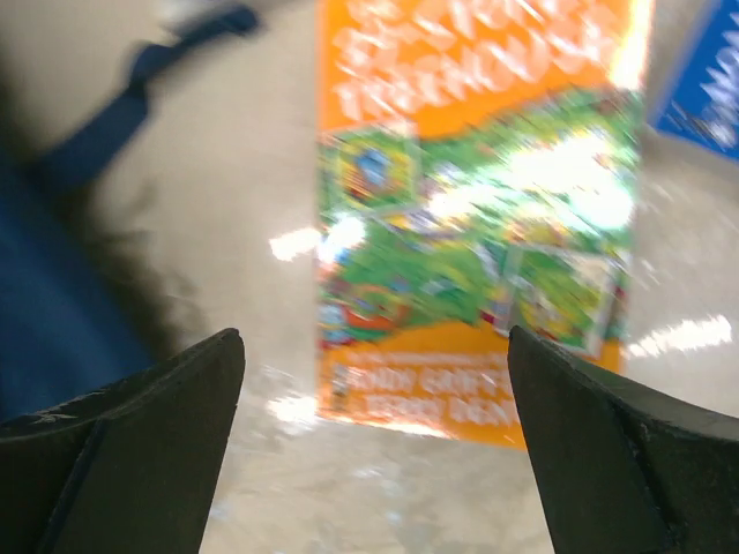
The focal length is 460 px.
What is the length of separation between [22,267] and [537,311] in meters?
0.231

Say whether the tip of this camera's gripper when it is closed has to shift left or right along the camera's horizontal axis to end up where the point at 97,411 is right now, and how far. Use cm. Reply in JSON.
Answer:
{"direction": "left", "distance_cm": 4.8}

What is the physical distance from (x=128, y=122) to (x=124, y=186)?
36 mm

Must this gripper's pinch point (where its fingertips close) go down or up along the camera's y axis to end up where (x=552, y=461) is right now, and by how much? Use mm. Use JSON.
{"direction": "down", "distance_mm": 26}

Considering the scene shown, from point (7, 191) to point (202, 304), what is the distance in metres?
0.105

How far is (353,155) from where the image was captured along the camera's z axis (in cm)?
19.9

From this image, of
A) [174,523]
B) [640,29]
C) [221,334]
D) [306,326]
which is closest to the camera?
[174,523]

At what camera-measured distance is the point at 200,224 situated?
0.251 m

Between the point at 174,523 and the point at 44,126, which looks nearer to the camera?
the point at 174,523

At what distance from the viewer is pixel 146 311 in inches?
10.57

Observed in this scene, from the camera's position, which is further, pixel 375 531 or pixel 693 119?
pixel 375 531

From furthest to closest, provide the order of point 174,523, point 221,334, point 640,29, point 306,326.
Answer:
point 306,326, point 640,29, point 221,334, point 174,523

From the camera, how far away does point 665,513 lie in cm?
6.8

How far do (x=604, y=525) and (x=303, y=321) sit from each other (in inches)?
6.97

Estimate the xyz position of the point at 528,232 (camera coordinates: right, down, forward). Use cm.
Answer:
(5.9, -2.1, 18.0)

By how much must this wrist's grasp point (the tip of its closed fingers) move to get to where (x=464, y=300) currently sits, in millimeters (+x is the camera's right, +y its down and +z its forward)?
(37, -11, 41)

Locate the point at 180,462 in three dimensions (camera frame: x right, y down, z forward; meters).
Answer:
(-0.045, 0.040, 0.101)

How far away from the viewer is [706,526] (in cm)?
6.2

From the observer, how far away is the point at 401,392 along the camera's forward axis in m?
0.203

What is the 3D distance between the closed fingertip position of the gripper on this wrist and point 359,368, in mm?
62

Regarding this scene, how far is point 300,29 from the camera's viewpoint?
223 mm

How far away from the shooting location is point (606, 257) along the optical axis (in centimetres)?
17.2

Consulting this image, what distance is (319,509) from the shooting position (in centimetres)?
25.0

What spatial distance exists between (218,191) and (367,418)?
14.4 centimetres

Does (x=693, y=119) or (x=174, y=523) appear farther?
(x=693, y=119)

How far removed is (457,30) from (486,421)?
0.161 m

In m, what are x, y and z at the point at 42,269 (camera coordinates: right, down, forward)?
(-0.158, -0.007, 0.211)
